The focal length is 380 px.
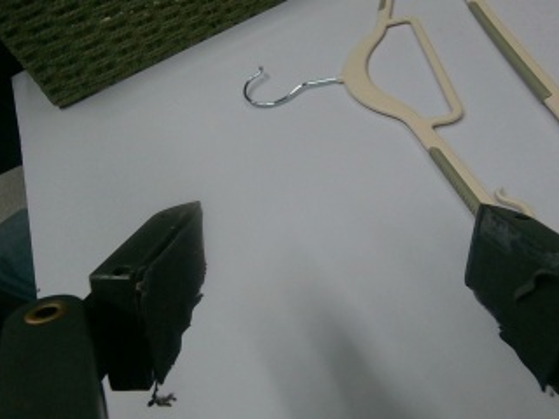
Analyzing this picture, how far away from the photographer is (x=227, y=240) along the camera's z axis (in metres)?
0.223

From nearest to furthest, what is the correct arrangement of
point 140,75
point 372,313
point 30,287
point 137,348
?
point 137,348 < point 372,313 < point 30,287 < point 140,75

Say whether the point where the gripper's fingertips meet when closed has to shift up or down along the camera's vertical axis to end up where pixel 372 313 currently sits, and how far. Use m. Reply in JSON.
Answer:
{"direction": "down", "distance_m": 0.041}

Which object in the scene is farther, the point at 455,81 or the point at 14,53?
the point at 14,53

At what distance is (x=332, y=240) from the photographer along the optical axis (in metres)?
0.202

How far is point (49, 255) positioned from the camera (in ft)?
0.839

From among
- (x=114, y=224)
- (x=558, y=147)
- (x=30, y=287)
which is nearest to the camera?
(x=558, y=147)

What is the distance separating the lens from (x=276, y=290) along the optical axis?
192 millimetres

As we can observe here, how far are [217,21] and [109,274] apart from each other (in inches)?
16.04

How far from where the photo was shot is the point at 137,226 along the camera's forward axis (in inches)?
9.93

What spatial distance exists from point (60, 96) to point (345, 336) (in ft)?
1.204

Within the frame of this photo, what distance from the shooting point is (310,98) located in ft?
0.962

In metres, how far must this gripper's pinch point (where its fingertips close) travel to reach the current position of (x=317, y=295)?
0.081

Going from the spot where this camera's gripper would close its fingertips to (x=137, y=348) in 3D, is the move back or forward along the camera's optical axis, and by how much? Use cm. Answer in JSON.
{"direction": "back", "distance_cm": 4.2}

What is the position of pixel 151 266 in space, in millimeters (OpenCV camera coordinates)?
(-24, 11, 72)

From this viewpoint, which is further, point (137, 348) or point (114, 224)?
point (114, 224)

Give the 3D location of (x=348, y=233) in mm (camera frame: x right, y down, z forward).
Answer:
(37, 13, 202)

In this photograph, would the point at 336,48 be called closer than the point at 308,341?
No

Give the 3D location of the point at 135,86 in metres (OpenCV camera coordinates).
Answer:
(-0.143, -0.123, 0.386)

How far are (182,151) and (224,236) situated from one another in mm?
99

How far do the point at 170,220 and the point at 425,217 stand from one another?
14.7 cm

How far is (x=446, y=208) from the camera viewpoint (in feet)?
0.639

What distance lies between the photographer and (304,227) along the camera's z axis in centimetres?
21.3

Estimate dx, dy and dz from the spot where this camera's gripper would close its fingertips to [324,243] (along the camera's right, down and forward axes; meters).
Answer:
(0.010, 0.012, 0.091)

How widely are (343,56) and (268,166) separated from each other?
5.31 inches

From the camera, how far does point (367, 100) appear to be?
0.883ft

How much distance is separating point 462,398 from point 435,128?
159 millimetres
